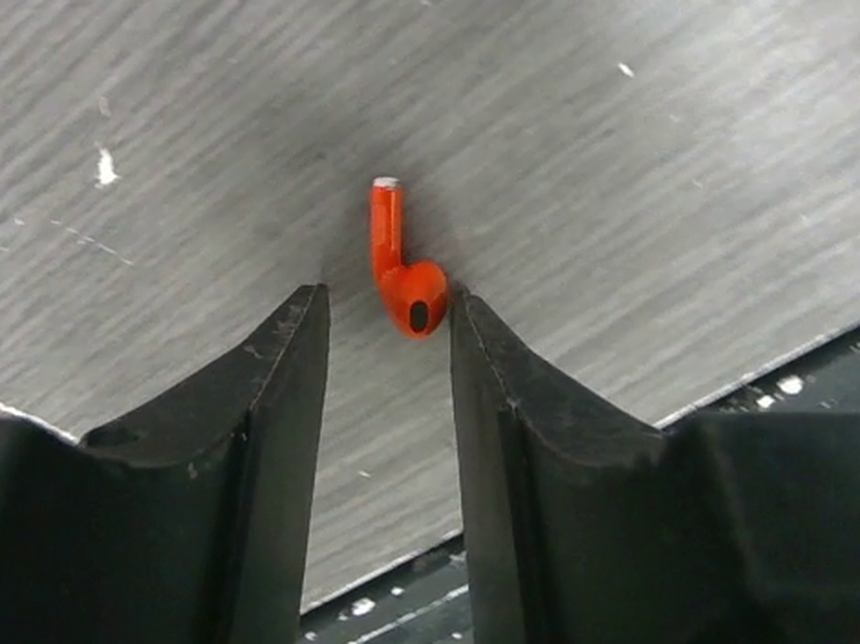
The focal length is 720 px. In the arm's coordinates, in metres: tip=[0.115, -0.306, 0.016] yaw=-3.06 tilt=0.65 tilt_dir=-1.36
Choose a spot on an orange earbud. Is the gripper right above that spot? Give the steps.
Orange earbud: at (414, 293)
Spot straight below the gripper: (384, 306)
Gap right in the image ≈ 0.006 m
Gap up in the image ≈ 0.004 m
Image right, in the arm's axes = (cos(yaw), sin(yaw)) = (cos(-3.06), sin(-3.06)) = (-0.997, -0.082)
Image up, in the arm's axes = (-sin(yaw), cos(yaw)) = (0.082, -0.997)
Move = gap right · image right + gap up · image up = 0.006 · (-0.997, -0.082) + 0.004 · (0.082, -0.997) = (-0.006, -0.004) m
Target = tip + move = (0.115, -0.306) + (-0.006, -0.004) = (0.109, -0.310) m
Length of the move = √((-0.006)² + (-0.004)²) = 0.007 m
Lined up (within 0.02 m)? 0.007 < 0.02, so yes
